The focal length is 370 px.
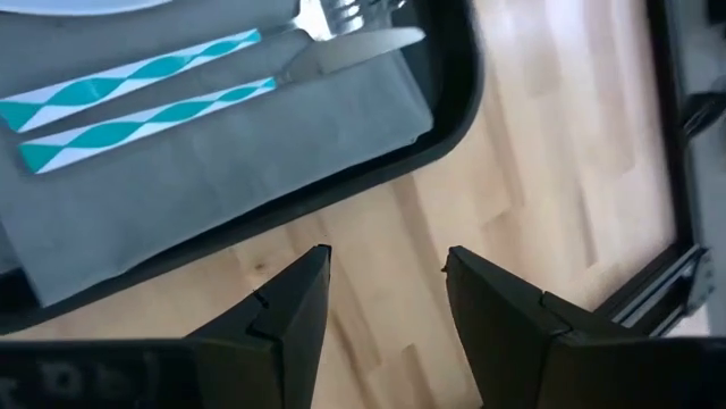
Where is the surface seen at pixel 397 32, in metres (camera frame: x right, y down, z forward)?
(0.023, -0.112, 0.240)

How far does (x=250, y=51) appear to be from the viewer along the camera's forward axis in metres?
0.202

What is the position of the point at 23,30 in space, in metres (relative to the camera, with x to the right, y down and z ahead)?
(-0.149, -0.076, 0.161)

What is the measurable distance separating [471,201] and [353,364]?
0.497 ft

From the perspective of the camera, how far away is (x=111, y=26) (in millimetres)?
173

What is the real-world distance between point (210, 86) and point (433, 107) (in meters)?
0.150

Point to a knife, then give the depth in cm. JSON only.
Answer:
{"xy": [207, 100], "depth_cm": 19.5}

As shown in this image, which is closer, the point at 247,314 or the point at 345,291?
the point at 247,314

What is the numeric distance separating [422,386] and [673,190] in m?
0.364

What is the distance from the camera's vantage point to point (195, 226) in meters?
0.188

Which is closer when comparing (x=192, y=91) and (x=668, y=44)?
(x=192, y=91)

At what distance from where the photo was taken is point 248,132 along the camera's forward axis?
204 millimetres

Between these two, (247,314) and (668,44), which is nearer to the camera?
(247,314)

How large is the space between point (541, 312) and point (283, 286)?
5.0cm

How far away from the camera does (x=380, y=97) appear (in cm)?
23.2

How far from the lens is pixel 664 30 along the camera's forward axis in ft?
1.194

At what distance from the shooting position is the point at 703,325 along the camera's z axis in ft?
1.495

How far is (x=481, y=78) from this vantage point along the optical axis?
261 mm
